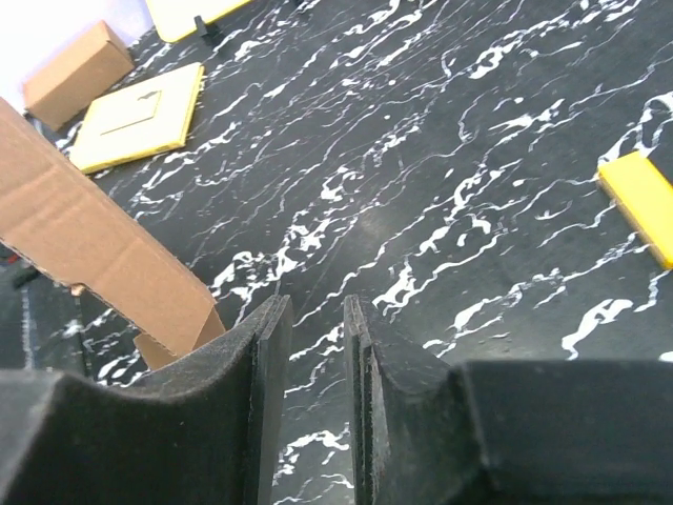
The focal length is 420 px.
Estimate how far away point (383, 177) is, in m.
0.398
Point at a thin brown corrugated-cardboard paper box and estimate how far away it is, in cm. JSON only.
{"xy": [95, 62], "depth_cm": 66.7}
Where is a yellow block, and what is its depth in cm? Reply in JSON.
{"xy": [141, 120], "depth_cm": 58.5}
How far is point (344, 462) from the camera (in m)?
0.301
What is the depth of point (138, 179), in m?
0.551
